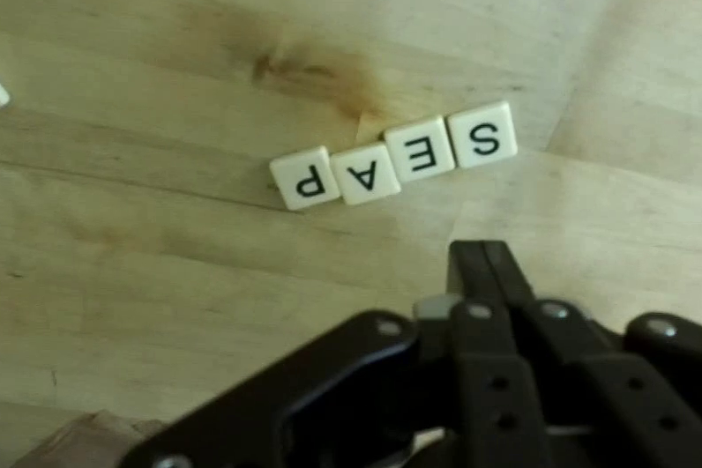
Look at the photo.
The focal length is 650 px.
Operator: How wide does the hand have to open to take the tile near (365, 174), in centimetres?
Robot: My estimate is 1.9cm.
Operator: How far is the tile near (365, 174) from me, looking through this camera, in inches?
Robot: I'd estimate 8.1in.
